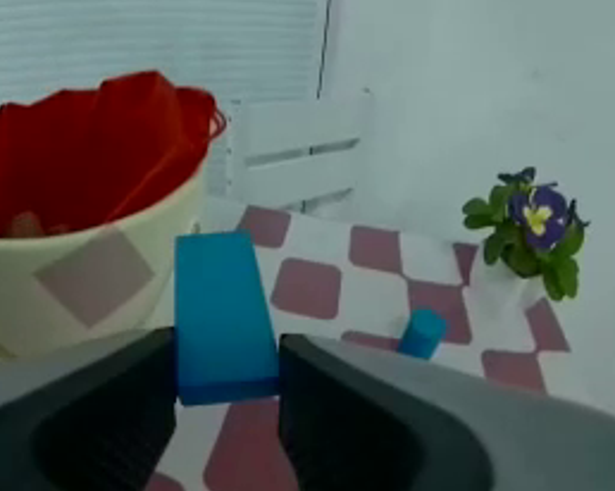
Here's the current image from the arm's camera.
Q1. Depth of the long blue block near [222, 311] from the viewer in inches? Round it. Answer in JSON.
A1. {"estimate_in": 5}

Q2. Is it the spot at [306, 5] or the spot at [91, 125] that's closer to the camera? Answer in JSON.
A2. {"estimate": "spot at [91, 125]"}

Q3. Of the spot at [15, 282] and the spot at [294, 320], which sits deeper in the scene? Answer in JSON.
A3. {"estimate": "spot at [294, 320]"}

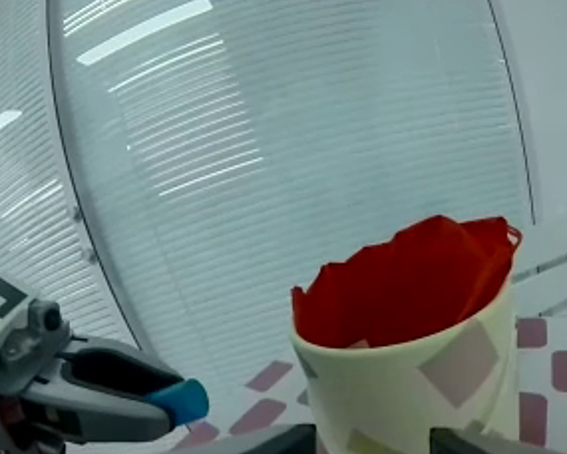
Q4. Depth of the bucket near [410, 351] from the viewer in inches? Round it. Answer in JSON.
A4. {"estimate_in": 5}

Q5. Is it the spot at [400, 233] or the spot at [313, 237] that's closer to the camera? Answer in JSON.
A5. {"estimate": "spot at [400, 233]"}

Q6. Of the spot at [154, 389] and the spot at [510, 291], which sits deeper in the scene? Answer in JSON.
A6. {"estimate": "spot at [154, 389]"}

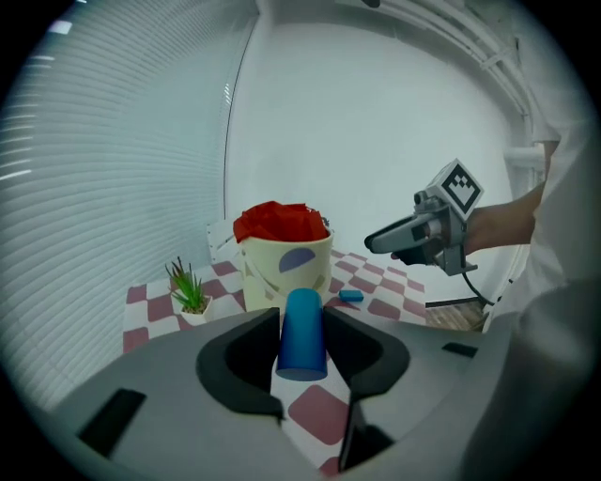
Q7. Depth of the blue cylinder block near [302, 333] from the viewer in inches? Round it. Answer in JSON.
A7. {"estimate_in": 3}

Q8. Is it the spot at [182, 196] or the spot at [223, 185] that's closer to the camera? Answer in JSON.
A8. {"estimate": "spot at [182, 196]"}

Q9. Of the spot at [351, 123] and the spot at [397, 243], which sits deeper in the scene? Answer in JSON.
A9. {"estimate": "spot at [351, 123]"}

